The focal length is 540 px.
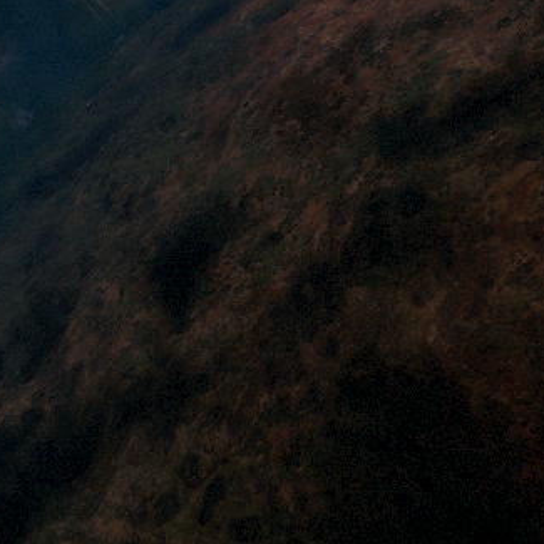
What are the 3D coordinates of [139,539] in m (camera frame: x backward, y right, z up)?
(-2.91, -0.67, -1.40)

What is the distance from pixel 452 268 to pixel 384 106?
177cm

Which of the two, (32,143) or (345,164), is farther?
(32,143)

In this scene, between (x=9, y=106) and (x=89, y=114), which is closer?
(x=89, y=114)

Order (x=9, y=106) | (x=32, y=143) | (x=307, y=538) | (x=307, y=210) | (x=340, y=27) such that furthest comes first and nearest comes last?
(x=9, y=106) → (x=32, y=143) → (x=340, y=27) → (x=307, y=210) → (x=307, y=538)

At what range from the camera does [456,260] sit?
2640 millimetres

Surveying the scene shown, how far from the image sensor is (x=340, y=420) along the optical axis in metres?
2.60

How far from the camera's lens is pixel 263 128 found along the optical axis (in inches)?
188

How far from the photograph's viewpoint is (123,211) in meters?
5.54

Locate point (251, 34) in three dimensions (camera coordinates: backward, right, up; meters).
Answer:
(-6.26, -0.20, 2.77)

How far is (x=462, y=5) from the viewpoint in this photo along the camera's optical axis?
398 centimetres

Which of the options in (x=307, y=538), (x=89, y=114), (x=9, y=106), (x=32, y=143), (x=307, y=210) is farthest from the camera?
(x=9, y=106)

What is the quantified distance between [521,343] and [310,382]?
1.11 meters

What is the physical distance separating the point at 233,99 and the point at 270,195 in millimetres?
1743

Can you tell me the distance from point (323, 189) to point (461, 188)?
1110 millimetres

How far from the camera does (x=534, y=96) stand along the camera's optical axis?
3046 mm

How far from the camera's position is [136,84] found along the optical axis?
806cm

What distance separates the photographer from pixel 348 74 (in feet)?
14.6

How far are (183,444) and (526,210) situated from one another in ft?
7.44

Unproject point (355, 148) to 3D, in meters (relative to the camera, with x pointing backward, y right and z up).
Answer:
(-3.85, 0.63, 0.90)

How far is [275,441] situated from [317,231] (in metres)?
1.42

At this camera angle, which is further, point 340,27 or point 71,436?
point 340,27

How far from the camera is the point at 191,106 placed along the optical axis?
590 cm
